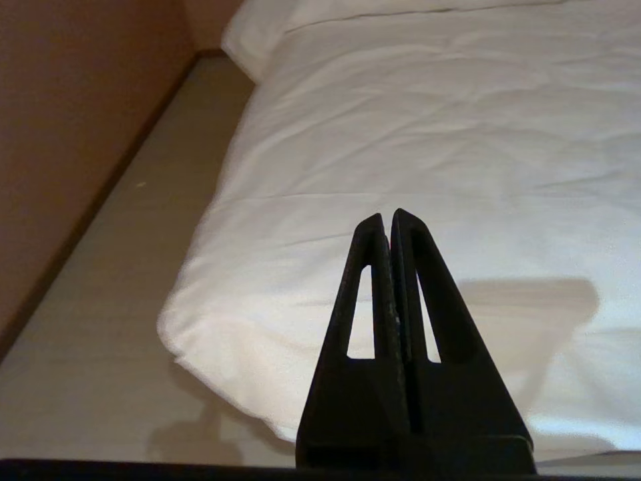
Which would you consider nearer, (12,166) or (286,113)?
(286,113)

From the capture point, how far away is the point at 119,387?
1.03 metres

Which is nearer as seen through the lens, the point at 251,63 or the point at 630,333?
the point at 630,333

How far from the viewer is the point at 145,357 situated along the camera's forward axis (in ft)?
3.56

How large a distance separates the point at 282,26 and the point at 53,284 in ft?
3.14

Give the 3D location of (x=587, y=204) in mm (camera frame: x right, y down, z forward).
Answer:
(305, -41, 475)

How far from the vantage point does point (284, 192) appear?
543mm

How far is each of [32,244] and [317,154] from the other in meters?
1.01

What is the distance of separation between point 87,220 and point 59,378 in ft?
1.86

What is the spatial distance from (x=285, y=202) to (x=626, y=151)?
1.479 ft

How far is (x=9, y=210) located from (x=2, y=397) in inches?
18.11

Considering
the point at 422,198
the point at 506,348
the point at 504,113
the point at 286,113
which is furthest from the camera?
the point at 286,113

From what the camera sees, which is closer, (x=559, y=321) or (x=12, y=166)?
(x=559, y=321)

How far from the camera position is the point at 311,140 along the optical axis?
626mm

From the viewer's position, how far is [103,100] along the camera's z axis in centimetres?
156.1

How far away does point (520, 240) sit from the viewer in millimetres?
451

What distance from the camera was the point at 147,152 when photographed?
1726 mm

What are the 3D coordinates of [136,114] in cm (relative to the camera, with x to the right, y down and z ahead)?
(-73.1, -50.2, 178.6)

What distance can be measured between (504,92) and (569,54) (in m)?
0.23

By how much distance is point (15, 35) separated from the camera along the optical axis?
1198 mm

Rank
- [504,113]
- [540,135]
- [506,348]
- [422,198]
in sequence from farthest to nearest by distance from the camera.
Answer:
[504,113], [540,135], [422,198], [506,348]

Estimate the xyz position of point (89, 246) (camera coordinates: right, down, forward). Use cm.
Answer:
(-70.9, 1.8, 138.5)

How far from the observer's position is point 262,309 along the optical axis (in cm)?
45.8
